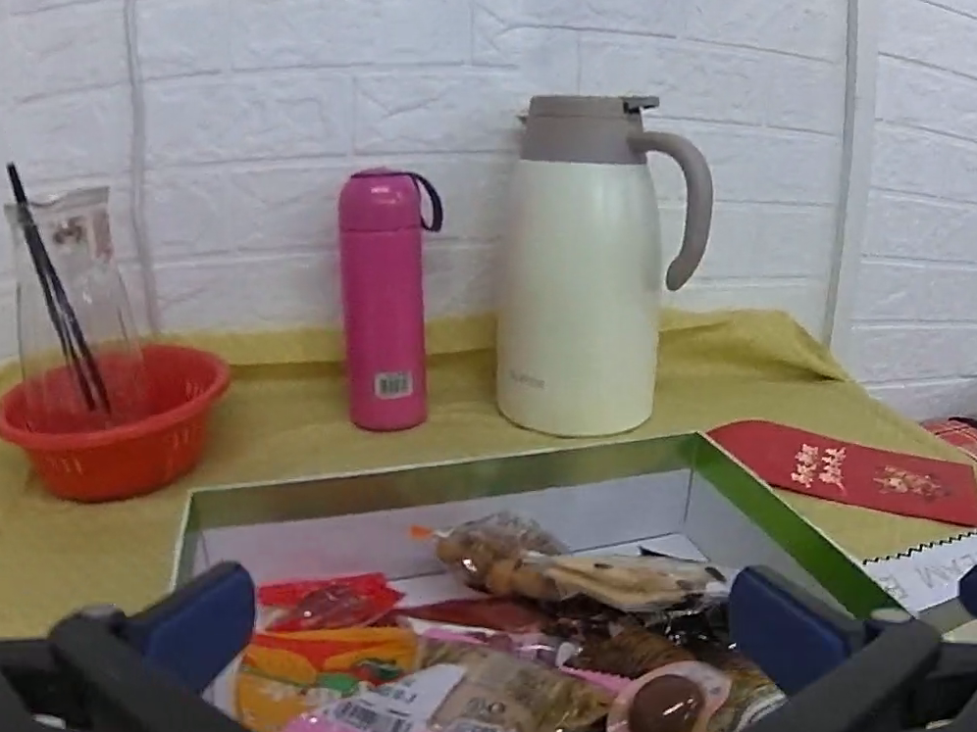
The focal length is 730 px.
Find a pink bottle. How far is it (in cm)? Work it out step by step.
Position in the image: (381, 203)
Edge pixels: (390, 170), (390, 429)
Span in the image = 429 - 170 = 259 px
Real span ~ 20.2 cm
Depth = focal length * real span / span in the image = 730 * 20.2 / 259 = 56.9 cm
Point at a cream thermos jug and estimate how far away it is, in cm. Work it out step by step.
Position in the image: (583, 234)
Edge pixels: (502, 253), (689, 276)
Span in the image = sqrt((689 - 502)**2 + (276 - 253)**2) = 188 px
Real span ~ 14.4 cm
Depth = focal length * real span / span in the image = 730 * 14.4 / 188 = 55.9 cm
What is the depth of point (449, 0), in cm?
54.2
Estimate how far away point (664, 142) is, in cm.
49.5
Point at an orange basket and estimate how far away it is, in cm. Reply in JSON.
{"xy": [114, 464], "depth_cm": 43.4}
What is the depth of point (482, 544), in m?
0.341
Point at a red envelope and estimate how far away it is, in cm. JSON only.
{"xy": [796, 460], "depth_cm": 52.0}
